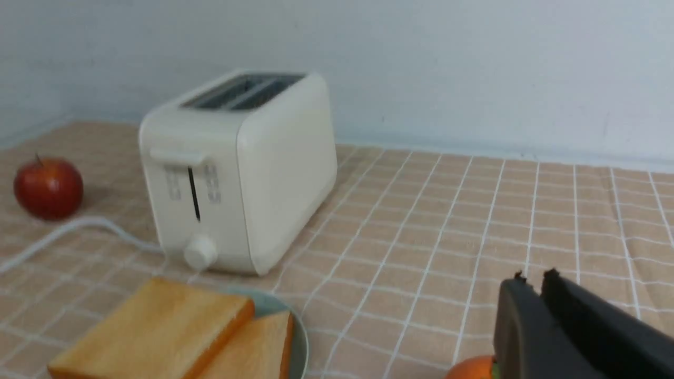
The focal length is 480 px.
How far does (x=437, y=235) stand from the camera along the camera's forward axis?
559 millimetres

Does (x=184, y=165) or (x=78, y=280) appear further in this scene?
(x=78, y=280)

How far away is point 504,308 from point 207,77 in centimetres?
91.3

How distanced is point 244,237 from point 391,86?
17.26 inches

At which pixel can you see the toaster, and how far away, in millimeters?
[237,174], 434 millimeters

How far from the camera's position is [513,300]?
0.098 meters

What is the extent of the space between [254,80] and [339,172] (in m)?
0.210

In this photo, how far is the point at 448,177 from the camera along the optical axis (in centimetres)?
70.0

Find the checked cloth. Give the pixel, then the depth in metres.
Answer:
(421, 237), 0.557 metres

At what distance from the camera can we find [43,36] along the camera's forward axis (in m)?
1.030

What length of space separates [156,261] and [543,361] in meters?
0.538

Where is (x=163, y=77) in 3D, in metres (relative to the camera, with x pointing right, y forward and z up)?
(-0.369, 0.963, 0.242)

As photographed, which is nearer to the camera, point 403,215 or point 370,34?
point 403,215

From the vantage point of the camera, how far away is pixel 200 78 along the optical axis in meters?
0.932

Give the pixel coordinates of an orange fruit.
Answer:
[471, 368]

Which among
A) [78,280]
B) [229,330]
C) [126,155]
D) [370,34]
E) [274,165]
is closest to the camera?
[229,330]

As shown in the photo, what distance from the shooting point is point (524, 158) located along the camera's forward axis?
739 mm

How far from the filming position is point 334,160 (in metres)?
0.634

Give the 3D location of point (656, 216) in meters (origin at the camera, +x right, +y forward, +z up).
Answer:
(0.362, 0.561, -0.021)

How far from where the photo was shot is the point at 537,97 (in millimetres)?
719

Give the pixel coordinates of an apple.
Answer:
[49,186]

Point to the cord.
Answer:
(71, 224)

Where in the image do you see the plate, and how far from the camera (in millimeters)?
(295, 336), 407 millimeters
